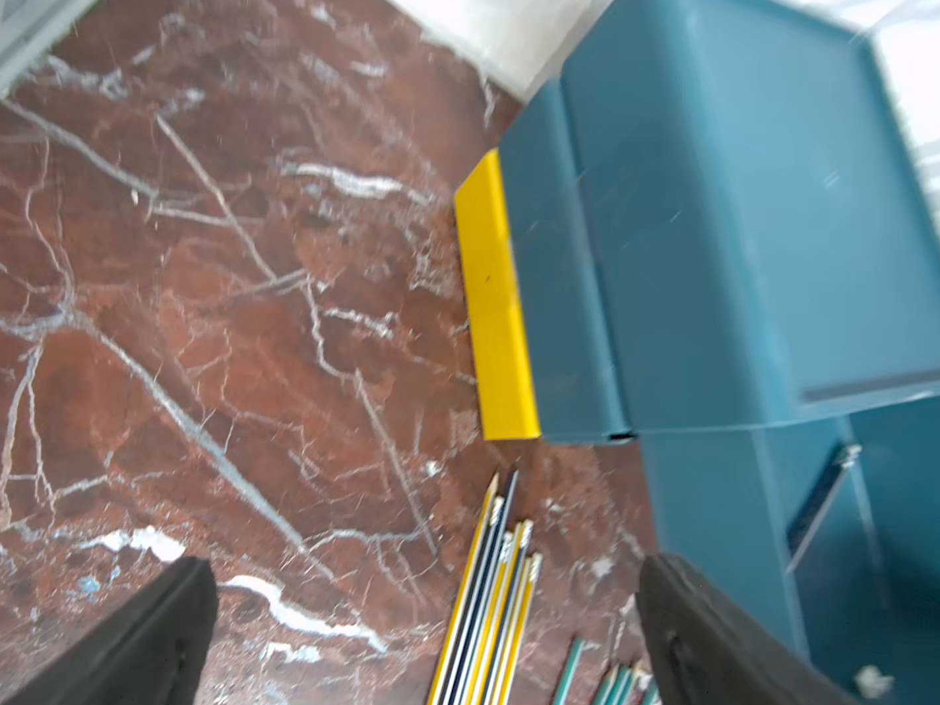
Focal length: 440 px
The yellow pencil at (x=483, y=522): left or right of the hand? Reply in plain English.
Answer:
The yellow pencil at (x=483, y=522) is positioned to the gripper's right.
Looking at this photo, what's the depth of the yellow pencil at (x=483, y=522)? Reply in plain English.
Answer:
The camera sees the yellow pencil at (x=483, y=522) at a depth of 34.2cm.
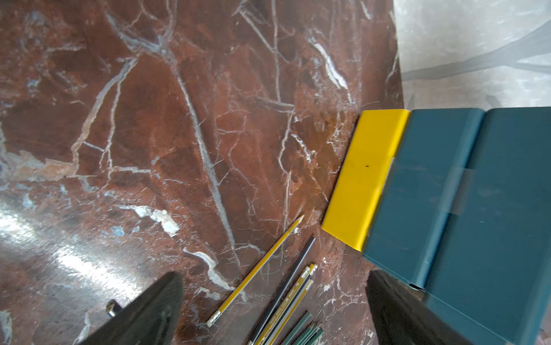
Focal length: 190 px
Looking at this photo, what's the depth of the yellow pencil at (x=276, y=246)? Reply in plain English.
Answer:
The camera sees the yellow pencil at (x=276, y=246) at a depth of 27.4cm.
